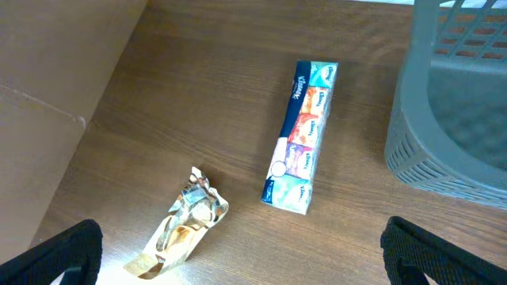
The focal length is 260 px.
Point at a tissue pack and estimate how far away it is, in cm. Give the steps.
Location: (300, 138)
Opposite edges: (284, 209), (315, 61)
Size in pixels = sqrt((315 - 284)^2 + (209 - 61)^2) = 151 px
Actual size ≈ 26.6 cm
Distance = focal length * actual size / size in pixels = 260 * 26.6 / 151 = 45.8 cm
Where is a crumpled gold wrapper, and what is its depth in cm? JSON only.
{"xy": [187, 226], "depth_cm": 45.0}
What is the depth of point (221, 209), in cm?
42.9
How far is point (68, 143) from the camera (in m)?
0.593
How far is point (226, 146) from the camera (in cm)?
52.2
